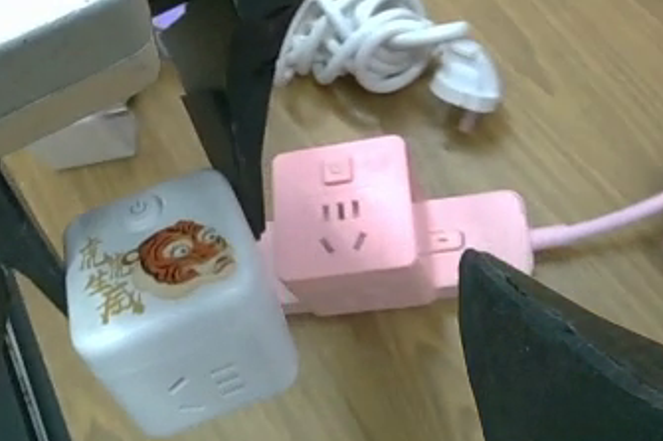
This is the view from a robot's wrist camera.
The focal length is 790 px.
If you stood in front of the camera looking at it, would the white cube @ (177,319) be on your right?
Answer: yes
Which way would a fan aimed from the white cube @ (177,319) at the pink power strip push the air, right or left as seen by the camera?
Answer: right
If a cord tied at the lens exactly reached the white cube @ (177,319), would it be too short for the pink power strip?
Answer: yes
